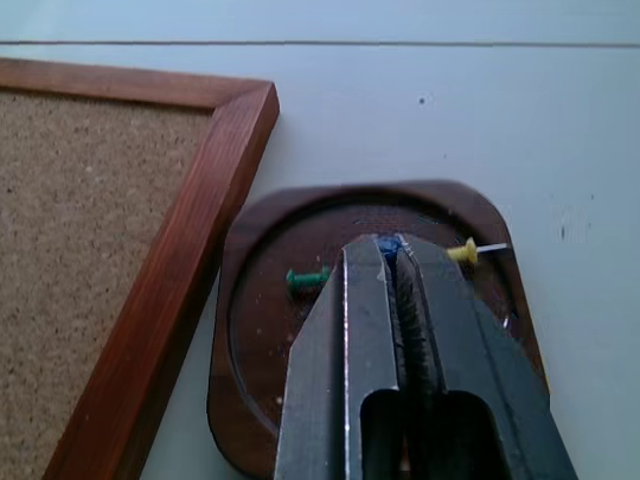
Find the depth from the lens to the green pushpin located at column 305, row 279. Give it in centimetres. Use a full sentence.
Along the camera's viewing axis, the green pushpin located at column 305, row 279 is 14cm out.

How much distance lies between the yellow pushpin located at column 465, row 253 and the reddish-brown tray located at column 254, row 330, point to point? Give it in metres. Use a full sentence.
A straight line from the yellow pushpin located at column 465, row 253 to the reddish-brown tray located at column 254, row 330 would be 0.07m long.

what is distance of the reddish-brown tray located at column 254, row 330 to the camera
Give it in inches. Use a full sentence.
Measured from the camera, the reddish-brown tray located at column 254, row 330 is 5in away.

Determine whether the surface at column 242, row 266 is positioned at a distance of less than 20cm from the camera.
yes

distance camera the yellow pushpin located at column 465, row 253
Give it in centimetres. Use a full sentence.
The yellow pushpin located at column 465, row 253 is at a depth of 14cm.

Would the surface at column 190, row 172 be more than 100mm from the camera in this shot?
yes

